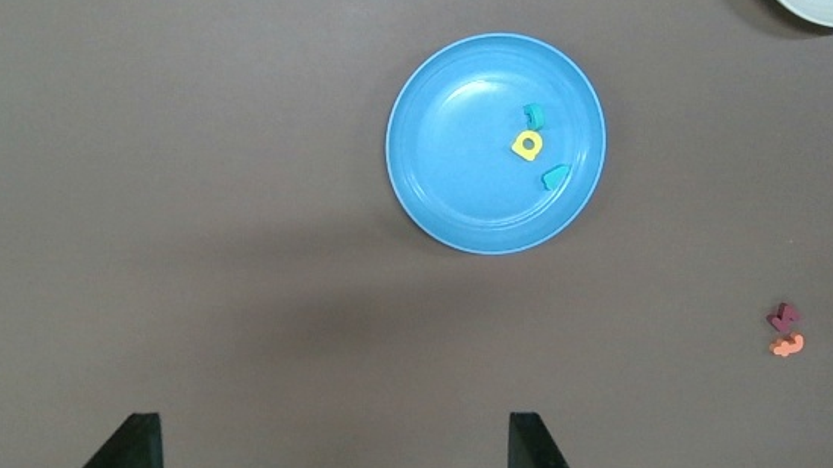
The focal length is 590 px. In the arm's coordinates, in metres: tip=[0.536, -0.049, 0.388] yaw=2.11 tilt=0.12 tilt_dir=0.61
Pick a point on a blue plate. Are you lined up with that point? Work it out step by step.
Blue plate: at (482, 200)
Where the gripper would land: (359, 184)
Offset right in the picture ≈ 0.114 m
Offset up in the picture ≈ -0.017 m
Picture right, in the arm's axes = (cos(yaw), sin(yaw)) = (cos(2.11), sin(2.11)) = (-0.513, 0.858)
Picture up, in the arm's axes = (-sin(yaw), cos(yaw)) = (-0.858, -0.513)
Move = offset right * picture right + offset up * picture up = 0.114 * (-0.513, 0.858) + (-0.017) * (-0.858, -0.513) = (-0.044, 0.107) m
New position = tip + move = (0.536, -0.049) + (-0.044, 0.107) = (0.492, 0.058) m
Distance to move = sqrt((-0.044)^2 + 0.107^2) = 0.116 m
Lined up (within 0.02 m)? 0.116 >= 0.02, so no
